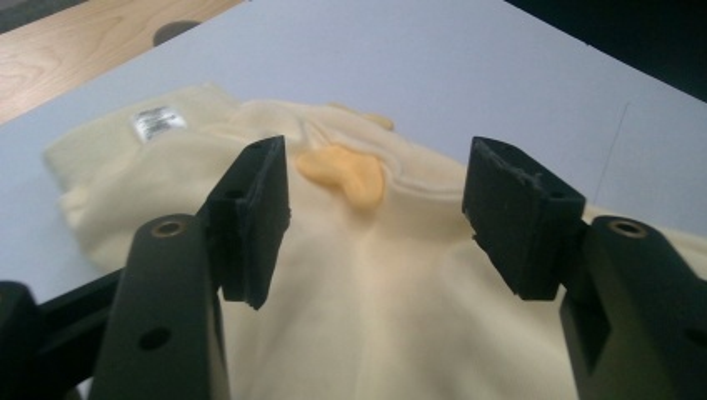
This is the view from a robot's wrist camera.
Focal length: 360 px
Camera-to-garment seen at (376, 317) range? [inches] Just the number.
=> 6.3
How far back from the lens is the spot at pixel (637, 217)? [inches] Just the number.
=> 9.5
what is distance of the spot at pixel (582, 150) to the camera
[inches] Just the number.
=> 10.5
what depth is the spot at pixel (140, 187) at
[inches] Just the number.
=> 5.2
